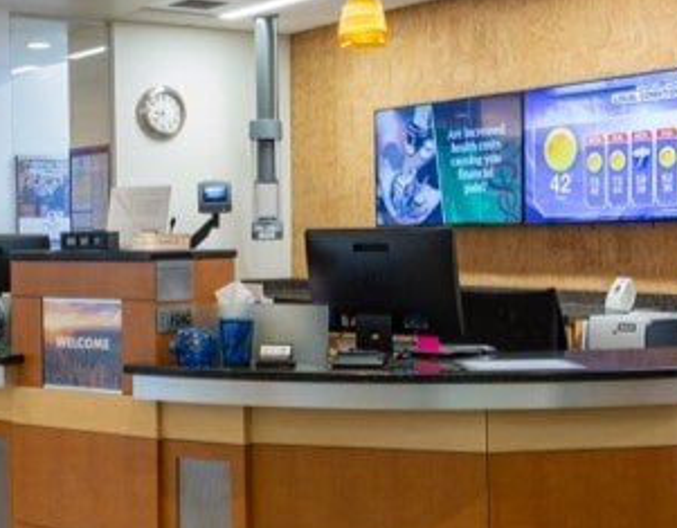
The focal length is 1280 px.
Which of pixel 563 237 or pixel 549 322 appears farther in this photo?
pixel 563 237

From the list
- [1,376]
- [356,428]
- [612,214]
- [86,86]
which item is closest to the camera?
[356,428]

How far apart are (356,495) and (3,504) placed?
1.56 meters

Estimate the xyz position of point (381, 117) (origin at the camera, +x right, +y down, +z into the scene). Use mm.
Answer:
(293, -990, 8669)

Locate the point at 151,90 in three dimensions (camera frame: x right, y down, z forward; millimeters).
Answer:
(-1324, -1236, 9243)

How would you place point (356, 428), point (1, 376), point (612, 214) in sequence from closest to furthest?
point (356, 428) → point (1, 376) → point (612, 214)

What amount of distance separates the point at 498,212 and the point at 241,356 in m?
3.82

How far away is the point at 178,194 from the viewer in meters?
9.41

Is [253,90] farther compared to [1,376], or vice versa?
[253,90]

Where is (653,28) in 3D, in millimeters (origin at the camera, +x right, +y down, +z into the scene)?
(1691, -1268, 6782)

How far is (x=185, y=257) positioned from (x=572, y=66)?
12.0 feet

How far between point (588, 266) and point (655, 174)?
34.8 inches

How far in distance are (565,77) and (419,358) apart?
133 inches

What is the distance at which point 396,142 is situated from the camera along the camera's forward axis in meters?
8.57

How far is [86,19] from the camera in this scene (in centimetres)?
890

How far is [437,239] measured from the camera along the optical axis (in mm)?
4385

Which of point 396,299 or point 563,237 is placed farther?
point 563,237

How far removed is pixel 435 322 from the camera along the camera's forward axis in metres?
4.47

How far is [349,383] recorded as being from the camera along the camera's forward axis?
12.8 ft

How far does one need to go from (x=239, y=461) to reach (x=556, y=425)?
103 centimetres

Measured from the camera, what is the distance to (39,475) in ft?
15.2

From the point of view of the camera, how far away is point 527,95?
24.5 ft

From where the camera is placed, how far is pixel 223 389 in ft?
13.3
